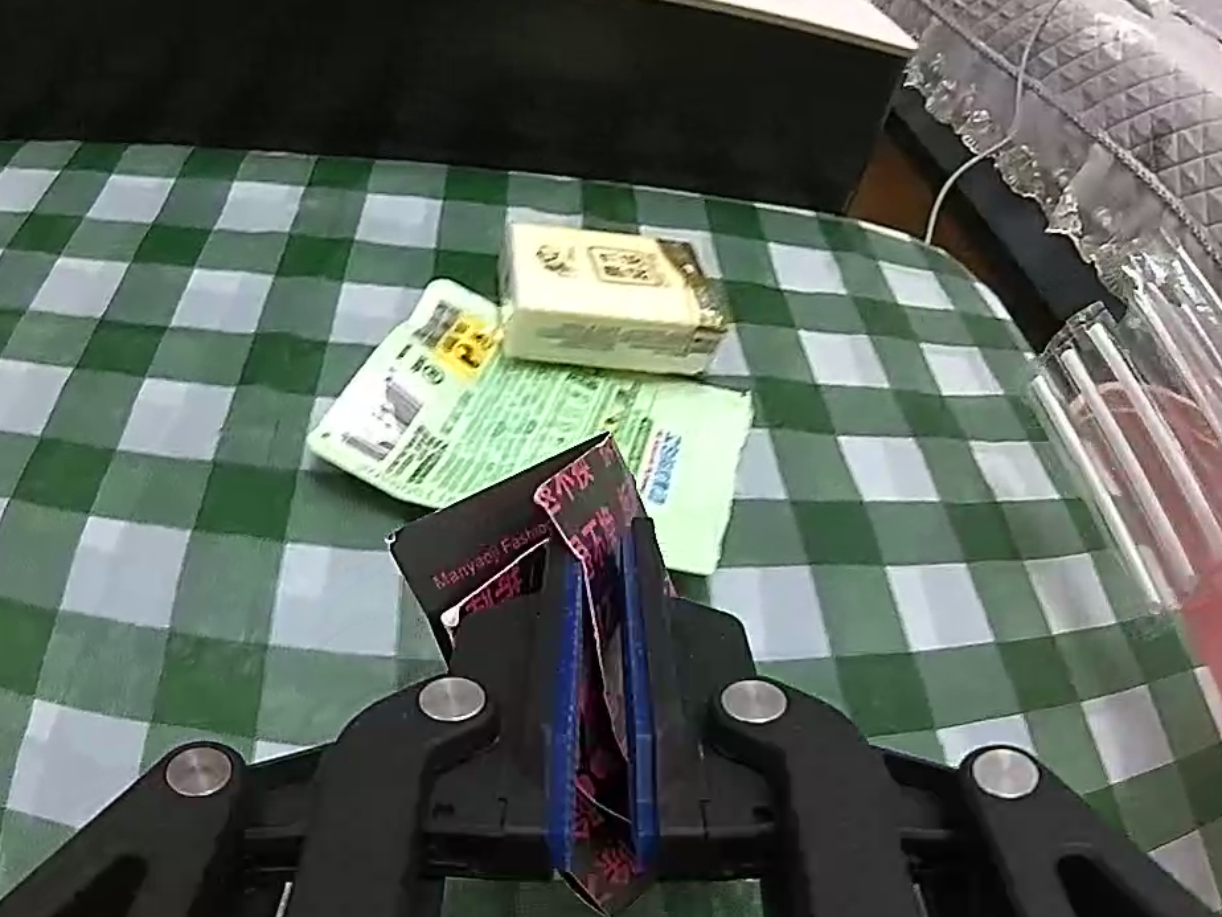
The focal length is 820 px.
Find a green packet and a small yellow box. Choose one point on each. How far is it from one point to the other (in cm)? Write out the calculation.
Green packet: pixel (439, 414), depth ≈ 24.4 cm
Small yellow box: pixel (622, 302), depth ≈ 26.6 cm
Gap in the image plane ≈ 6.6 cm
Depth gap = 26.6 - 24.4 = 2.2 cm
Distance = sqrt(gap in the image plane^2 + depth gap^2) = sqrt(6.6^2 + 2.2^2) = 7.0 cm
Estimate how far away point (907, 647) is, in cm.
21.4
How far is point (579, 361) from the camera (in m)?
0.27
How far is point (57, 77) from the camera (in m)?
0.30
